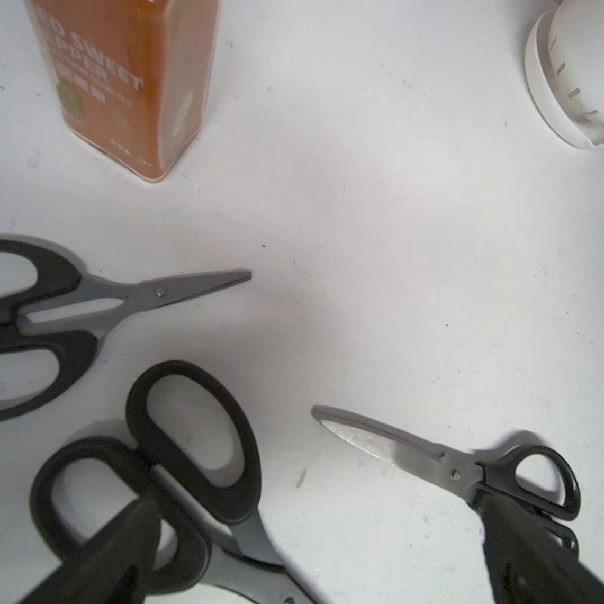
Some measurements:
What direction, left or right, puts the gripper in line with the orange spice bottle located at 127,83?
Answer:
left
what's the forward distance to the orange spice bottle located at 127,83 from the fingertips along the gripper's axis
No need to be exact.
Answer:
6 centimetres
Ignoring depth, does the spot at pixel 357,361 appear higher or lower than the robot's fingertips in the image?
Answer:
higher
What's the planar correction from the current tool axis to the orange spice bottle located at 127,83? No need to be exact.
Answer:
left 6 centimetres / up 10 centimetres
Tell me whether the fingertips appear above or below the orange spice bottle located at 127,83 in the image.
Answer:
below
